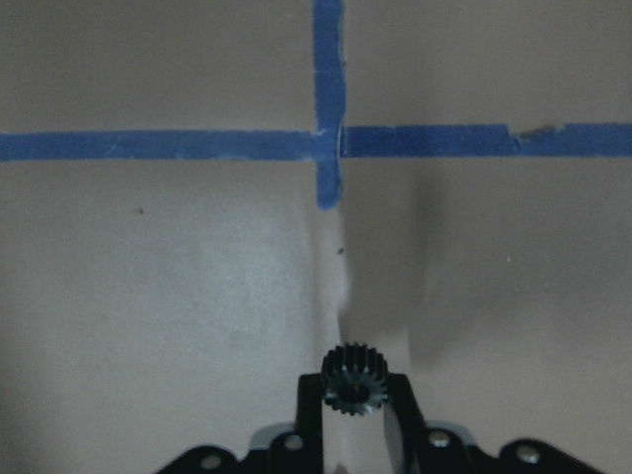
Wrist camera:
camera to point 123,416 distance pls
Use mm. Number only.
201
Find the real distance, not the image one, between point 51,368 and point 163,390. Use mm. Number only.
51
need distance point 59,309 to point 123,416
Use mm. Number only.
54
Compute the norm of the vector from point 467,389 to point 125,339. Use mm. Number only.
136
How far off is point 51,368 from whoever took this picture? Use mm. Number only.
199
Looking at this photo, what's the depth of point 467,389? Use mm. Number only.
170
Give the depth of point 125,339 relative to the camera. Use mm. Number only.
188
